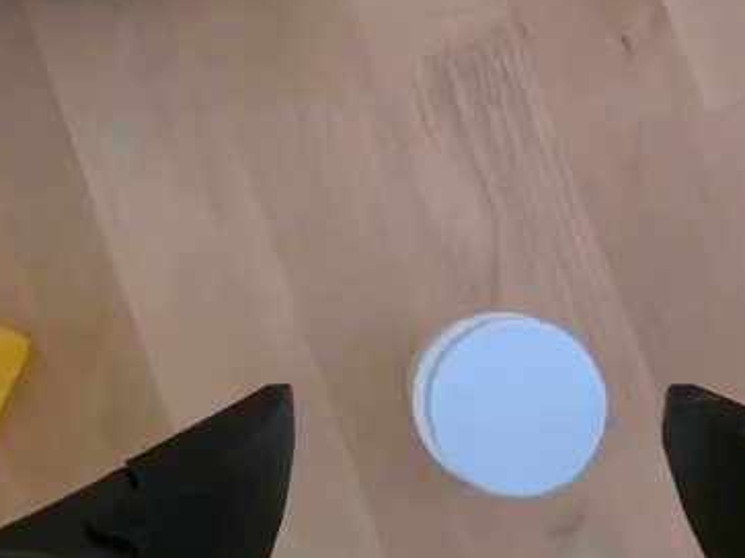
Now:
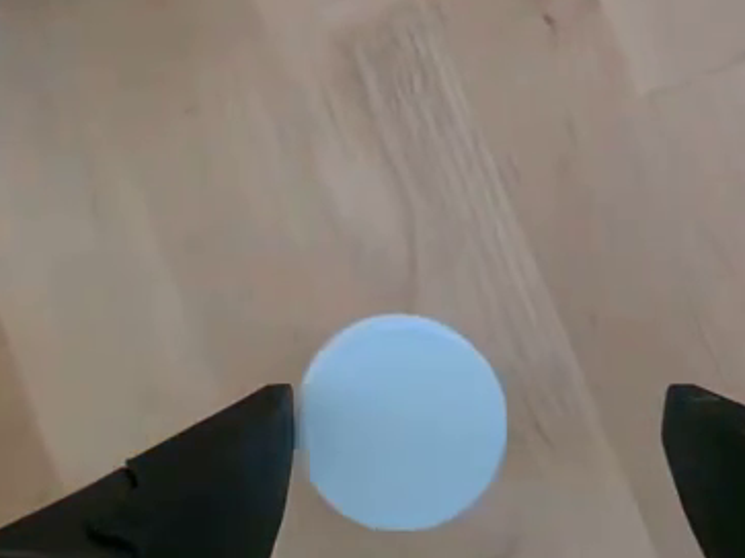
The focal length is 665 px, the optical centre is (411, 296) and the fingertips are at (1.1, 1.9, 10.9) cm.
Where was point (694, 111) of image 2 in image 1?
out of view
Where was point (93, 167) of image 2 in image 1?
[210, 167]
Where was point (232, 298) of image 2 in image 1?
[333, 289]
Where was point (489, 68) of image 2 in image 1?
[569, 85]
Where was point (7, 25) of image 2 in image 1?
[136, 37]
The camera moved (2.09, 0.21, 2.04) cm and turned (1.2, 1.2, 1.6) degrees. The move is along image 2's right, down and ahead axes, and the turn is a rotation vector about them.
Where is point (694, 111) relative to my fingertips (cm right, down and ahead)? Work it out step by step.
Match in image 1: out of view, so can't triangulate
Estimated depth ≈ 19.1 cm
Right of the camera = (x - centre x) * depth / focal length = (694 - 411) * 19.1 / 665 = 8.1 cm
Down from the camera = (y - centre y) * depth / focal length = (111 - 296) * 19.1 / 665 = -5.3 cm
From the fingertips = (right, down, depth) - fingertips = (8.1, -5.3, 19.1) - (1.1, 1.9, 10.9) = (7.0, -7.2, 8.2) cm
Between the fingers? no
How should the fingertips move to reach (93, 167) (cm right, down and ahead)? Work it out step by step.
Match in image 1: (210, 167)
Lens distortion: small
Without the rotation = (210, 167) rotated by (-1.2, -1.2, -1.6) degrees = (192, 186)
Disparity in x = 192 - 93 = 99 px
Pixels from centre = 192 - 411 = -219 px
Depth = (focal length * move right - pixels from centre * move ahead) / disparity = (665 * 2.09 - (-219) * 2.04) / 99 = (1389.85 - (-446.76)) / 99 = 1836.61 / 99 = 18.6 cm
Right of the camera = (x - centre x) * depth / focal length = (93 - 411) * 18.6 / 665 = -8.9 cm
Down from the camera = (y - centre y) * depth / focal length = (167 - 296) * 18.6 / 665 = -3.6 cm
From the fingertips = (right, down, depth) - fingertips = (-8.9, -3.6, 18.6) - (1.1, 1.9, 10.9) = (-10.0, -5.5, 7.7) cm
Between the fingers? no
